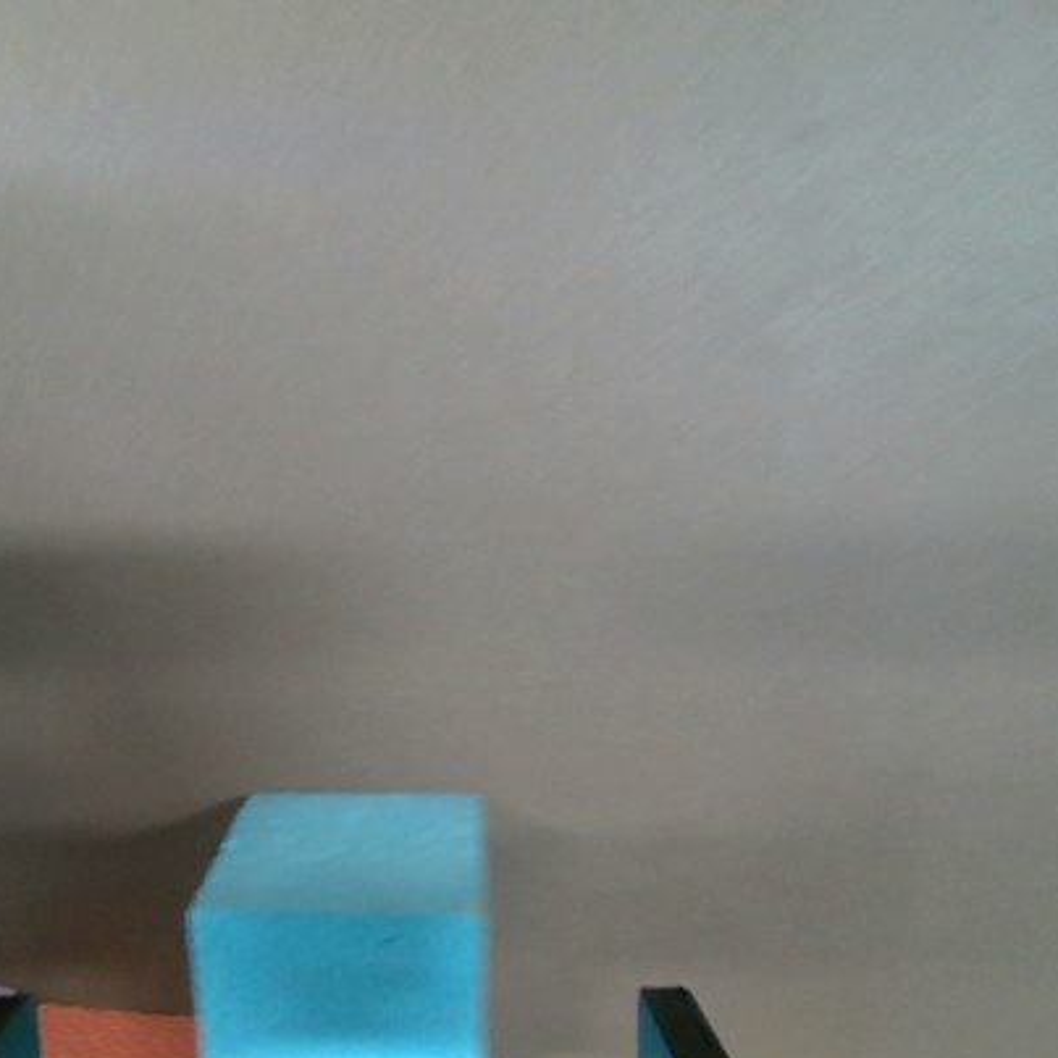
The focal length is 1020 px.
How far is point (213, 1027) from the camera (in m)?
0.199
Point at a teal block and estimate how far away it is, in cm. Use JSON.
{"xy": [337, 917], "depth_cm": 19.2}
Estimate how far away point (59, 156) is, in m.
0.226
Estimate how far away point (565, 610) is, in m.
0.242
